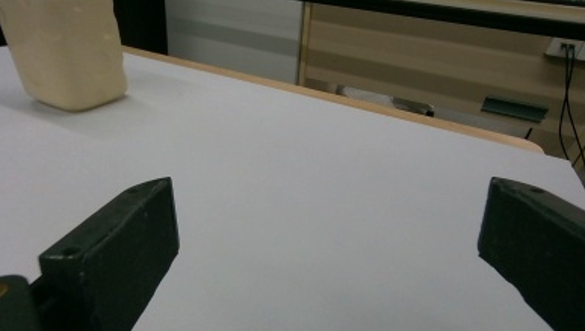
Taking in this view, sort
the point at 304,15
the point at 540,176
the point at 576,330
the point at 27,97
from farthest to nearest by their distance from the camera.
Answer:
the point at 304,15, the point at 27,97, the point at 540,176, the point at 576,330

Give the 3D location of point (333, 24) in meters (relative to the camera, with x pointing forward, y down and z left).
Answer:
(1.392, -0.595, -0.174)

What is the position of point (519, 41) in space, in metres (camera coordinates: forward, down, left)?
(1.121, -0.430, -0.787)

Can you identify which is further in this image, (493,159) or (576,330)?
(493,159)

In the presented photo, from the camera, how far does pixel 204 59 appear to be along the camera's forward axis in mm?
1719

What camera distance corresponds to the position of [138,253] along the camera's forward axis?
0.241 feet

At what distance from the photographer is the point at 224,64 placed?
1.678 m

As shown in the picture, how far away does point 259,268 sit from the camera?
19.1cm

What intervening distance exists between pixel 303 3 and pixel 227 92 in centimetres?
113.4

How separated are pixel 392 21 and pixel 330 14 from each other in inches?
10.28

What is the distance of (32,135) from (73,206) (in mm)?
130

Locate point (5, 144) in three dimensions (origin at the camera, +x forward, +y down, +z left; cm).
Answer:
(28.4, -1.8, 24.7)

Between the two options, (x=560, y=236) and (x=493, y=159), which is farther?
(x=493, y=159)

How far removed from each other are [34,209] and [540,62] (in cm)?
142.2

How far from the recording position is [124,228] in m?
0.069

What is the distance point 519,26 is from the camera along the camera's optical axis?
867mm

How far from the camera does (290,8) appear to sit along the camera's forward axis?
1.409 metres

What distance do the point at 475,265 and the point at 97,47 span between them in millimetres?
390

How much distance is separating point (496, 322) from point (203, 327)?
154mm

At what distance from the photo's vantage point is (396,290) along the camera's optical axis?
0.185 meters

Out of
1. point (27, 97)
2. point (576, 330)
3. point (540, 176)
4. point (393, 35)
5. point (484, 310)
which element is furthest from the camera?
point (393, 35)

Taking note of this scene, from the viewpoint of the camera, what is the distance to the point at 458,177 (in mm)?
299

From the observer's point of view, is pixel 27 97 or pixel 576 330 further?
pixel 27 97
